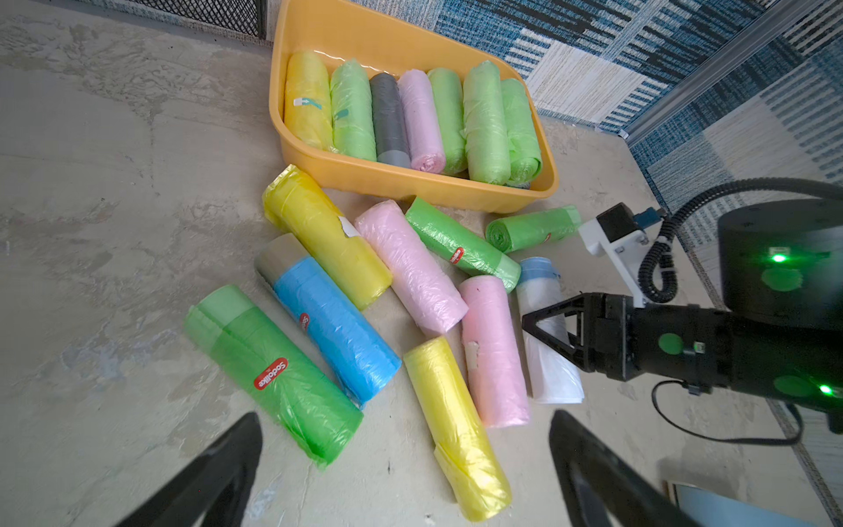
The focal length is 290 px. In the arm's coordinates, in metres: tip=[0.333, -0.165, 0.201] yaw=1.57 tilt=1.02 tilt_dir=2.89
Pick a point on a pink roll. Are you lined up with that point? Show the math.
Pink roll: pixel (493, 363)
Spot straight below the gripper: (337, 426)
Gap right in the image ≈ 0.140 m
Gap up in the image ≈ 0.048 m
Image right, in the arm's axes = (cos(yaw), sin(yaw)) = (cos(1.57), sin(1.57)) = (0.001, 1.000)
Image up, in the arm's axes = (-sin(yaw), cos(yaw)) = (-1.000, 0.001)
Move = gap right * image right + gap up * image up = 0.140 * (0.001, 1.000) + 0.048 * (-1.000, 0.001) = (-0.048, 0.140) m
New position = tip + move = (0.333, -0.165) + (-0.048, 0.140) = (0.285, -0.025) m
Distance to move = sqrt((-0.048)^2 + 0.140^2) = 0.148 m
Lined up (within 0.02 m)? 0.148 >= 0.02, so no
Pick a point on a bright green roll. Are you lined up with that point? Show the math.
Bright green roll: pixel (513, 233)
Spot straight below the gripper: (337, 426)
Gap right in the image ≈ 0.191 m
Gap up in the image ≈ 0.192 m
Image right, in the arm's axes = (cos(yaw), sin(yaw)) = (cos(1.57), sin(1.57)) = (0.001, 1.000)
Image up, in the arm's axes = (-sin(yaw), cos(yaw)) = (-1.000, 0.001)
Move = gap right * image right + gap up * image up = 0.191 * (0.001, 1.000) + 0.192 * (-1.000, 0.001) = (-0.192, 0.191) m
New position = tip + move = (0.333, -0.165) + (-0.192, 0.191) = (0.141, 0.026) m
Distance to move = sqrt((-0.192)^2 + 0.191^2) = 0.271 m
Lined up (within 0.02 m)? 0.271 >= 0.02, so no
